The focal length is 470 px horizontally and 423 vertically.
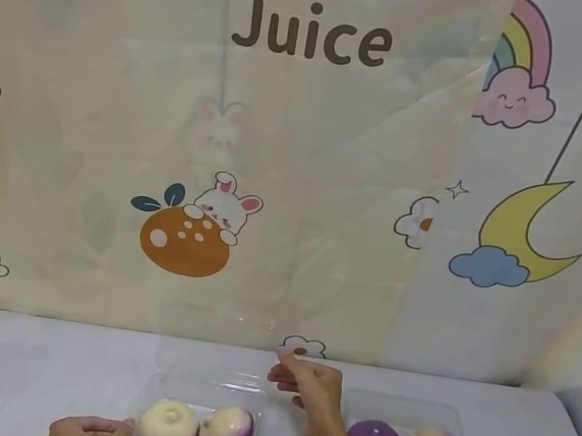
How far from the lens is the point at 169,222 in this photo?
2.175 feet

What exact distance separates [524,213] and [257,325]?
431mm

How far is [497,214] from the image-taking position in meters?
0.63

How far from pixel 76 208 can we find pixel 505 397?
0.75 metres

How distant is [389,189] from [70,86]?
1.329 ft

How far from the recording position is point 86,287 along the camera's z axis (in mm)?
739

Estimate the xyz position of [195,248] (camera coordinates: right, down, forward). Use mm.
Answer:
(-140, 50, 685)

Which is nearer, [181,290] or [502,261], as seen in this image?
[502,261]

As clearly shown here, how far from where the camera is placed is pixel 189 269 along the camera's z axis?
704mm

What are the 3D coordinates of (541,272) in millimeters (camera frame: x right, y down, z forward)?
(353, 87, 674)

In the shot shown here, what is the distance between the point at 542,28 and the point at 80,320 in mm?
781

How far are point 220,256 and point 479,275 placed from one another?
0.37m

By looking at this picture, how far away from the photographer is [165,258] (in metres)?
0.70

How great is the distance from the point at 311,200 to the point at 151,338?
0.38 m

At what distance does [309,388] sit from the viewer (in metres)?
0.57

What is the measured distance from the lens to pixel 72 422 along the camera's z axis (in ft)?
1.72

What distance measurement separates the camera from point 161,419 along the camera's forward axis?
1.922ft

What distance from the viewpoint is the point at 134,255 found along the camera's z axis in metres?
0.70

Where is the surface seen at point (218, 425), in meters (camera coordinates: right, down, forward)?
(-0.094, 0.296, 0.583)
